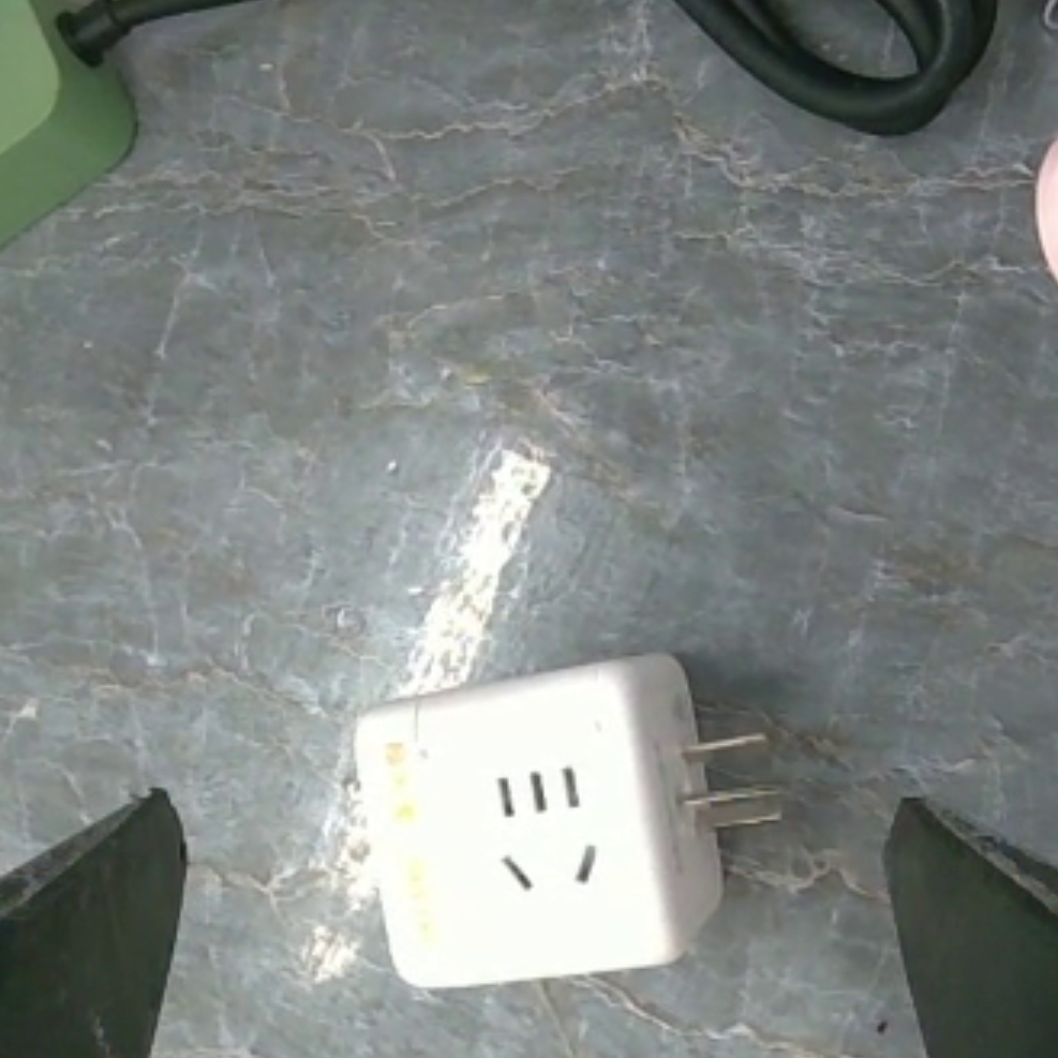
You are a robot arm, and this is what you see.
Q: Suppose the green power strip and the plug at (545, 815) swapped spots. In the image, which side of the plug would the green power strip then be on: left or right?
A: Right
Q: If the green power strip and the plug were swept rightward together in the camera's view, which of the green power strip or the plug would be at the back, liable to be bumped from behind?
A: The green power strip
